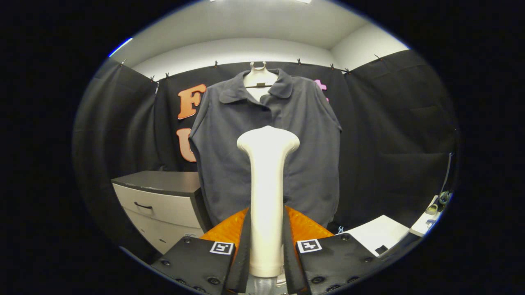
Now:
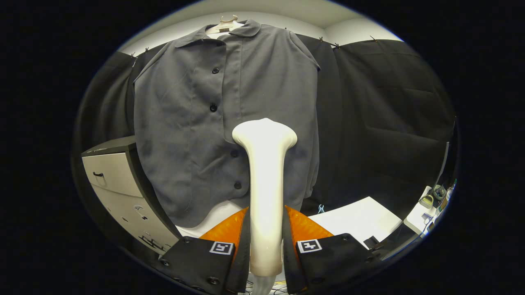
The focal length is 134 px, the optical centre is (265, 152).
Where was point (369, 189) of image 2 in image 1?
[383, 209]
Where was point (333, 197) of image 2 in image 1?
[352, 220]
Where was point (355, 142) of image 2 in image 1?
[371, 168]
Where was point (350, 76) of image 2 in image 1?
[363, 104]
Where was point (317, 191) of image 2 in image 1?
[339, 216]
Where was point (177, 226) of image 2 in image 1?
hidden
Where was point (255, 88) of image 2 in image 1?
[297, 153]
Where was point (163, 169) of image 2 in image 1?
[229, 211]
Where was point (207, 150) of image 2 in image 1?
hidden
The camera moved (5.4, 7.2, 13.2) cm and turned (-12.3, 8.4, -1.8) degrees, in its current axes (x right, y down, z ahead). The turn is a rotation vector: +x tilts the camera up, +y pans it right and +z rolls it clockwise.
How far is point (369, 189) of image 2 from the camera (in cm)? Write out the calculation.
Match in image 1: (383, 209)
Lens distortion: too large to triangulate
Depth ≈ 80.2 cm
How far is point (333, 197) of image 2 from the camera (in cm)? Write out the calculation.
Match in image 1: (352, 220)
Lens distortion: too large to triangulate
Depth ≈ 109.3 cm
